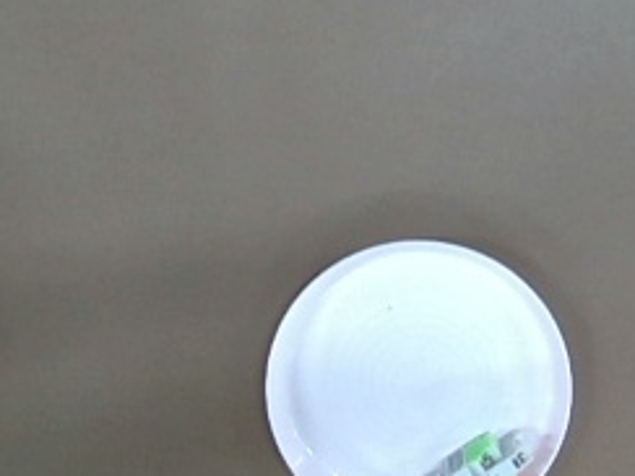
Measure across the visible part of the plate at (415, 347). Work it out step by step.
True size ~ 18.5 cm
Edge pixels: (266, 390), (571, 390)
Size in the image = 571 - 266 = 305 px
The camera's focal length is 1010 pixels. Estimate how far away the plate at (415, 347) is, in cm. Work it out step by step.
Depth = focal length * true size / size in the image = 1010 * 18.5 / 305 = 61.3 cm
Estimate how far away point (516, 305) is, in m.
0.612
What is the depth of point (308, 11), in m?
0.599
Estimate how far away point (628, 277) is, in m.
0.615
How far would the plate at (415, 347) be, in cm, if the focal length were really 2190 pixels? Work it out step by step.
Depth = focal length * true size / size in the image = 2190 * 18.5 / 305 = 132.8 cm
